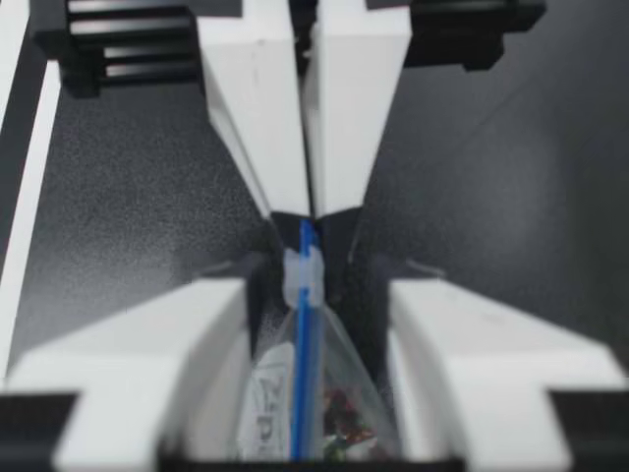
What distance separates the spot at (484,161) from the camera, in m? 0.341 meters
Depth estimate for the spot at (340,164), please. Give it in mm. 138 millimeters
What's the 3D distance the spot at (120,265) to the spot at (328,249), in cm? 19.1 centimeters
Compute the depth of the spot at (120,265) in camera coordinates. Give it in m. 0.307 meters
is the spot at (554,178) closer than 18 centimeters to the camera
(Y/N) N
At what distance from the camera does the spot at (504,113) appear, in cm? 35.5 centimeters
